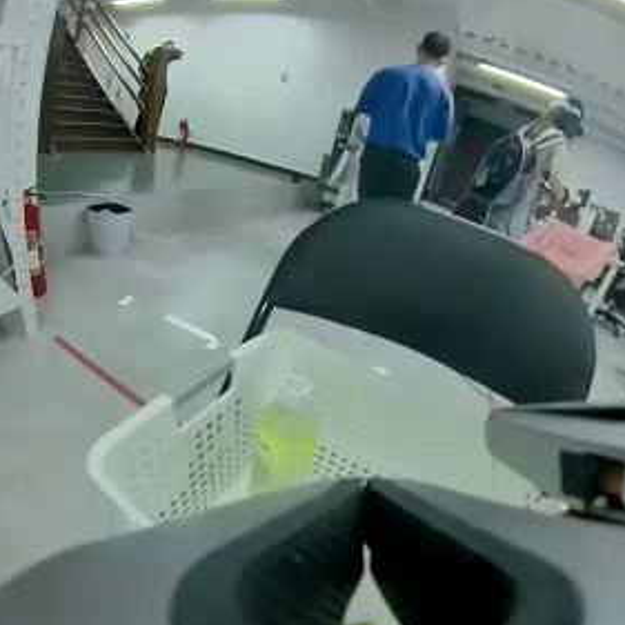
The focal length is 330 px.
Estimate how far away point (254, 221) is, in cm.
294.1
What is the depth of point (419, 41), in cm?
327.9
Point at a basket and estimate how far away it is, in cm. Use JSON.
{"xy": [159, 465], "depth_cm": 24.2}
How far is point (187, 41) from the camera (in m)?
3.811
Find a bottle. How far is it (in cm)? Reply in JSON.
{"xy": [288, 430], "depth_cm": 29.2}
